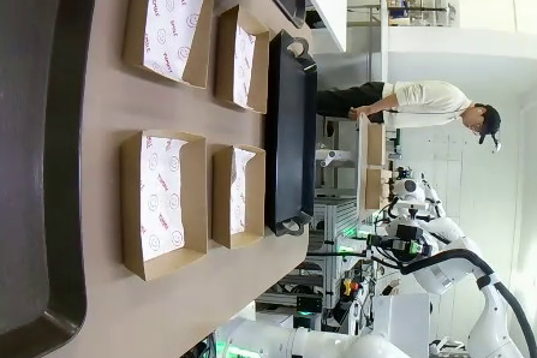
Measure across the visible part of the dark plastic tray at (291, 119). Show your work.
Actual size ≈ 40.9 cm
Opposite edges: (288, 233), (292, 38)
Size in pixels = √((292 - 288)² + (233 - 38)²) = 195 px
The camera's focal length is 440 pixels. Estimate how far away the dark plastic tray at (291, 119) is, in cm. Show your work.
Depth = focal length × actual size / size in pixels = 440 × 40.9 / 195 = 92.3 cm
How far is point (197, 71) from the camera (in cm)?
48.2
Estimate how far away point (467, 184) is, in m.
4.537
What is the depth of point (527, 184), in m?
4.303
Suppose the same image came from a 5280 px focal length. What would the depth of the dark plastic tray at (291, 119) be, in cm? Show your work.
Depth = focal length × actual size / size in pixels = 5280 × 40.9 / 195 = 1107.4 cm
